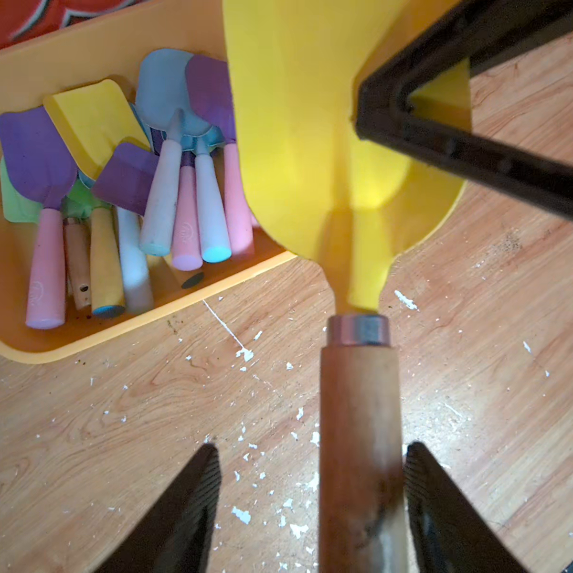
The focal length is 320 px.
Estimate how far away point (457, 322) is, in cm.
34.6
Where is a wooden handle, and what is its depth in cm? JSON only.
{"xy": [362, 498], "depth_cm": 7.8}
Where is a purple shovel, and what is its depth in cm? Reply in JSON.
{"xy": [37, 158], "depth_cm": 30.1}
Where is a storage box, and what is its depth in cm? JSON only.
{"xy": [101, 48], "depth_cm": 29.0}
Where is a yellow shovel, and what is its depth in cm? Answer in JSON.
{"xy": [343, 199], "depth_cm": 11.3}
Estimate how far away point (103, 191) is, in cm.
29.3
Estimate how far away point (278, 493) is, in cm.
31.2
